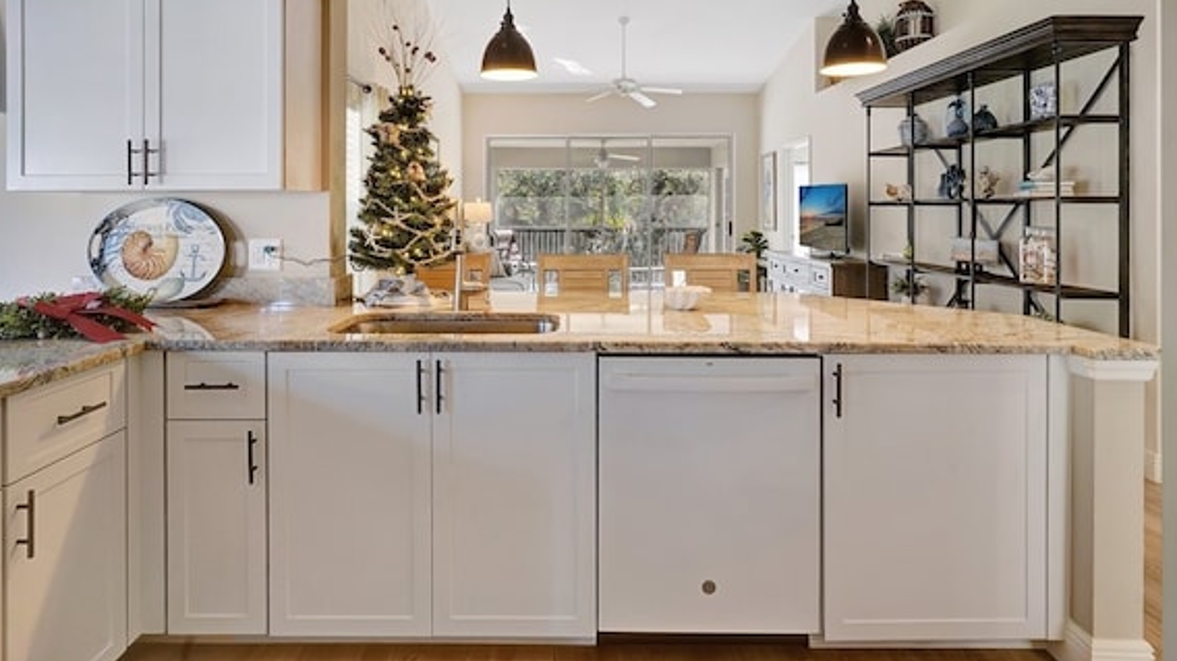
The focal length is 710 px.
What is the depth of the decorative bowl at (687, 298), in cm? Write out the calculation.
Endpoints: (663, 291), (712, 291)
Actual span ~ 17.9 cm
Span in pixels = 712 - 663 = 49 px
Depth = focal length * actual span / span in pixels = 710 * 17.9 / 49 = 259.4 cm
